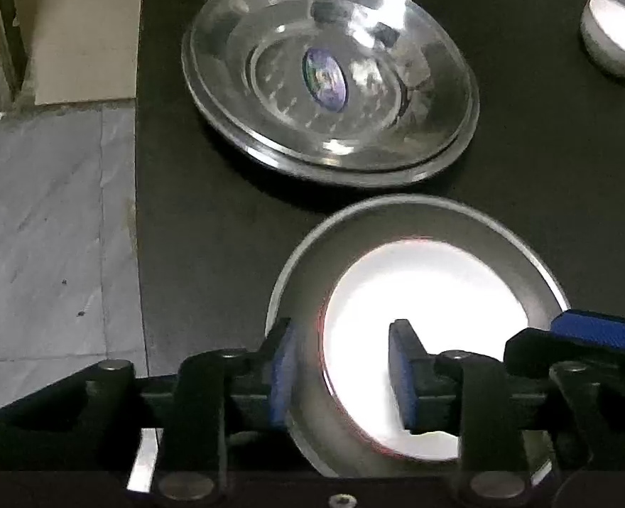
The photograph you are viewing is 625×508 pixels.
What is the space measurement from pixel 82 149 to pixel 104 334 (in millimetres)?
433

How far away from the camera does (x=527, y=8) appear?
403mm

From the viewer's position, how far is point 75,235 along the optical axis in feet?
3.302

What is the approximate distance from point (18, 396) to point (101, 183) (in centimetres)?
48.1

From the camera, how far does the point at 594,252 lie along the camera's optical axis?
288 millimetres

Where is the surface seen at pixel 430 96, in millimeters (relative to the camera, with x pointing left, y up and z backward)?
(-67, 90, -289)

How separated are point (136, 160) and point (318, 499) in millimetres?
226

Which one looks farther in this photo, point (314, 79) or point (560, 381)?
point (314, 79)

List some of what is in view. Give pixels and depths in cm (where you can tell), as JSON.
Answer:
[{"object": "steel basin", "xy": [329, 77], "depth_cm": 29.2}, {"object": "white plate", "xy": [408, 320]}, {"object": "metal plate", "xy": [507, 245]}]

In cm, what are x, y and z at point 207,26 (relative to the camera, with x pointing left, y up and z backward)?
(5.8, 12.1, -26.3)

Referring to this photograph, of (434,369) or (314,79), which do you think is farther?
(314,79)

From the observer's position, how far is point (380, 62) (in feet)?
1.002

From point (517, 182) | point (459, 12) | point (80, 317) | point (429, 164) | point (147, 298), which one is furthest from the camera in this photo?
point (80, 317)

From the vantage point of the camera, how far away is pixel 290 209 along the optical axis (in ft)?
0.842

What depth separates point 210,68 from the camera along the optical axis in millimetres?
253

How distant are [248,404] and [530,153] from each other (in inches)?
10.78

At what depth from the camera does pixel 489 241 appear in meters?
0.189

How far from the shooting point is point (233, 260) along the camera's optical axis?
23.8cm
